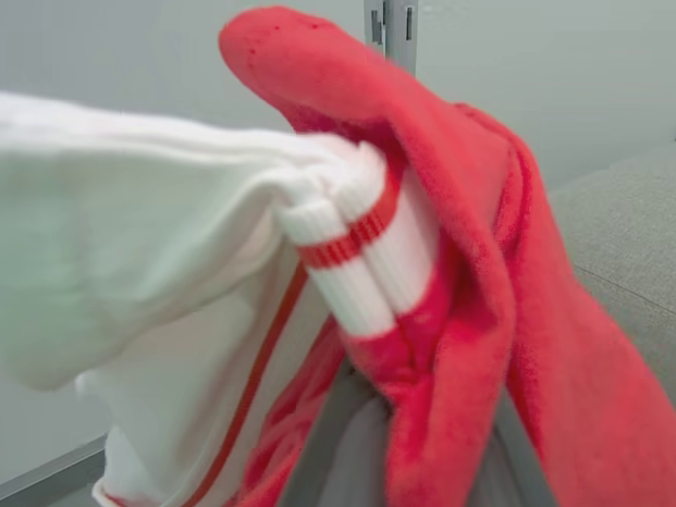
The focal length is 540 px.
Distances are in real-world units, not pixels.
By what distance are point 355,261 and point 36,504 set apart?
703 mm

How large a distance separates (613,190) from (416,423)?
1.676 feet

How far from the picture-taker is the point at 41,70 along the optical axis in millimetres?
450

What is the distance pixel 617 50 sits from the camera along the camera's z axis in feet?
2.975

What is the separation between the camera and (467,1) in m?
0.676

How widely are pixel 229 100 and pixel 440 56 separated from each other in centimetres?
29.4

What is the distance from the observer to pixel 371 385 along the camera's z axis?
0.084 m

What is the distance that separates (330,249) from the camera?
0.261 ft

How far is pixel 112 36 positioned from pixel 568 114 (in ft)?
2.406

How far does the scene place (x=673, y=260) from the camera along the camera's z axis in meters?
0.405

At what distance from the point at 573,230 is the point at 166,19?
0.407 m

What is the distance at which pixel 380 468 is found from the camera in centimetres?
7.4

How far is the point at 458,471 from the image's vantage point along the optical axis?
0.068 m

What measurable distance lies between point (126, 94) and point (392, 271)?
1.563 feet

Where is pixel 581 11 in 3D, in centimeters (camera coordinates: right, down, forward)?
(38.4, -38.4, 80.8)

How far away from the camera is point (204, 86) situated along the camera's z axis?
0.530 meters

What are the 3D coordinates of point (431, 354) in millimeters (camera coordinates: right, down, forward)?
(15, 16, 81)

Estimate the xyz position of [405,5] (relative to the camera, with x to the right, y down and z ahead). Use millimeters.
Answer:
(81, -291, 628)
